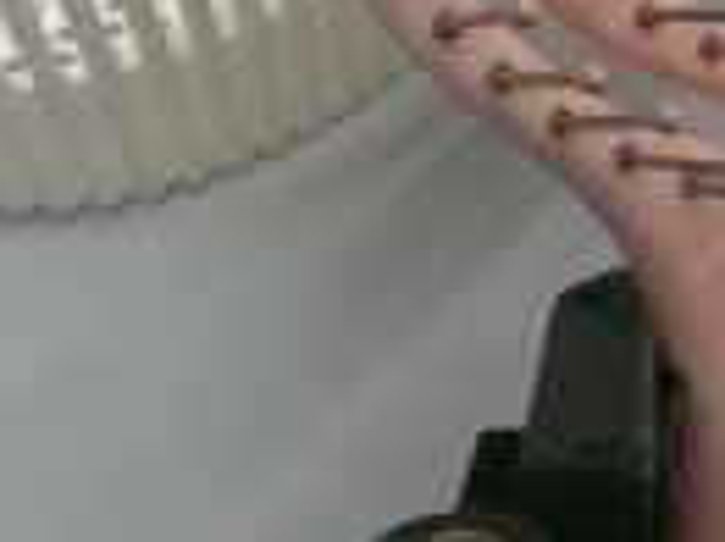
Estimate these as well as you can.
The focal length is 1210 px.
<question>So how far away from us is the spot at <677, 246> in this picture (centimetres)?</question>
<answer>7.7 cm</answer>
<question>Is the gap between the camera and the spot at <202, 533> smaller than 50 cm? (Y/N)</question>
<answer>Y</answer>
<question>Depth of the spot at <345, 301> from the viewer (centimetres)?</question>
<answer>20.9 cm</answer>
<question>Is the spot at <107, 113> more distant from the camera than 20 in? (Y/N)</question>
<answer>N</answer>
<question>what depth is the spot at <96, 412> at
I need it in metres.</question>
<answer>0.201 m</answer>
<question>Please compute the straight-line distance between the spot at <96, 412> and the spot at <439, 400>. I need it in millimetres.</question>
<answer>52 mm</answer>
